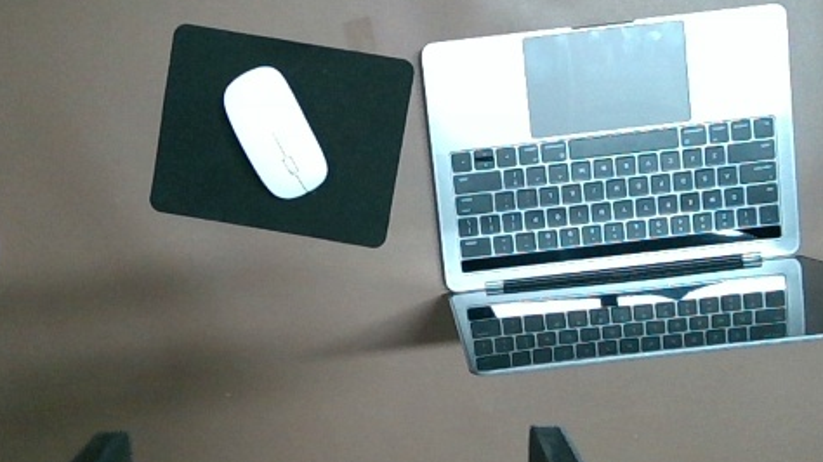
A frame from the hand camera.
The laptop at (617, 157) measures 30.1 cm across.
